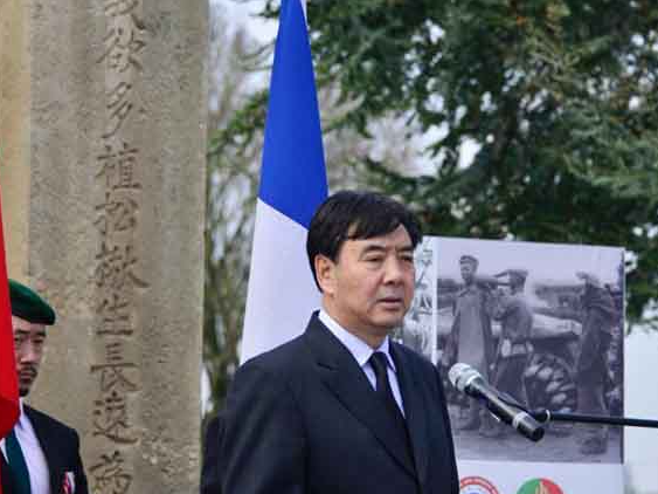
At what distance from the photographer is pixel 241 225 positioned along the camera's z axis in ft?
84.4

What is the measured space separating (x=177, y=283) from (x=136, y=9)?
37.4 inches

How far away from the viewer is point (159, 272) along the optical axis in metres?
6.07

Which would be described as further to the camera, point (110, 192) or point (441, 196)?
point (441, 196)

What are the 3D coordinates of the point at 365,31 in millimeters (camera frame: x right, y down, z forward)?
(285, -1697, 14044)

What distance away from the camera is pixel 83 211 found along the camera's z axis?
19.5 ft

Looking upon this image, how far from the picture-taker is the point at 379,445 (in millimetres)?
3400

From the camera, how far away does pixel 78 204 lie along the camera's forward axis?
5953 mm

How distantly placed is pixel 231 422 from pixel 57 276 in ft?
8.69

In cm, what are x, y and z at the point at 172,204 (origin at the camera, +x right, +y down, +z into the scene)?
(-54, -15, 612)

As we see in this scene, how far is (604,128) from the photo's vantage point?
13.3 metres

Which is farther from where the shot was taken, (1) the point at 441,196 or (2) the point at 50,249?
(1) the point at 441,196

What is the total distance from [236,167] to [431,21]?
6.62 meters

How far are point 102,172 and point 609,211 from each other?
27.8 ft

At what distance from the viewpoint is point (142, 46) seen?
6128mm

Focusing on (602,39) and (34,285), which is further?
(602,39)

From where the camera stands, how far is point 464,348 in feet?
21.2

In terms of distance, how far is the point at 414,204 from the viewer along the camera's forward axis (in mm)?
14500

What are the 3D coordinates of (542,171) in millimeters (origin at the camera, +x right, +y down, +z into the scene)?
(1688, -595, 14063)

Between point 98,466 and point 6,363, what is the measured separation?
1409 millimetres

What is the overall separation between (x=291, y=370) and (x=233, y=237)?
73.5 ft
